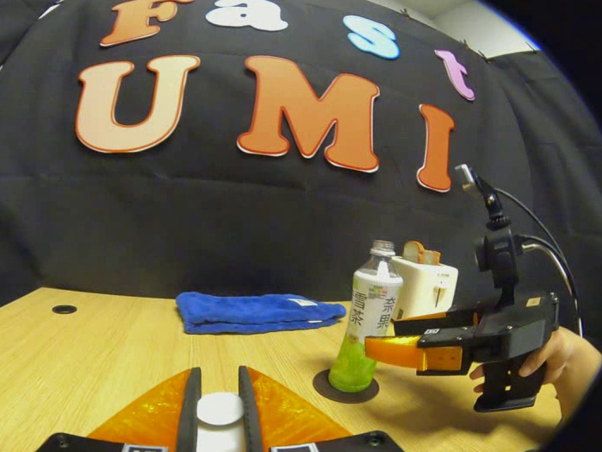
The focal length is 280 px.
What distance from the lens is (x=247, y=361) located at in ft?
1.153

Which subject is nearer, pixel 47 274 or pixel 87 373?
pixel 87 373

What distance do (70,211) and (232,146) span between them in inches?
16.29

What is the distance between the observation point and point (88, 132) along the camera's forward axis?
1.526 feet

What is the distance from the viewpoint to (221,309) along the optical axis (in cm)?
48.2

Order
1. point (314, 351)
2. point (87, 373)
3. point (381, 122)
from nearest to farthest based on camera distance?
point (87, 373) < point (314, 351) < point (381, 122)

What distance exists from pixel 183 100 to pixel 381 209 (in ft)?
1.818

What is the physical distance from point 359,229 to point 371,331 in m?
0.407

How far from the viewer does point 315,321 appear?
52.9cm

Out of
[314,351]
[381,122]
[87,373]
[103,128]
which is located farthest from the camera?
[381,122]

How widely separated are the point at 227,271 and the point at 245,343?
23.3 centimetres

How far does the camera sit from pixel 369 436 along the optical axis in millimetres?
69

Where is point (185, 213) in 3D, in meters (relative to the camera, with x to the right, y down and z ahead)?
(-0.247, -0.034, 0.559)

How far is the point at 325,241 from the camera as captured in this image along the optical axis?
657 mm

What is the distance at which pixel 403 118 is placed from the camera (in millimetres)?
664

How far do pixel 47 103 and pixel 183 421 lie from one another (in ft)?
2.606

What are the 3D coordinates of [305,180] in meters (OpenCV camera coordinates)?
(0.013, -0.116, 0.626)

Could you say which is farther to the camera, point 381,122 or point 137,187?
point 381,122

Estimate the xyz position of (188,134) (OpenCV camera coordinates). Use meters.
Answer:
(-0.233, -0.235, 0.544)

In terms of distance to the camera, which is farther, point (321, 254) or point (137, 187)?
point (321, 254)

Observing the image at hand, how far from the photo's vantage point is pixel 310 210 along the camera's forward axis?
25.03 inches

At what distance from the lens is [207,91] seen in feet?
1.790

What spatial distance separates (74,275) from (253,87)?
0.676 m
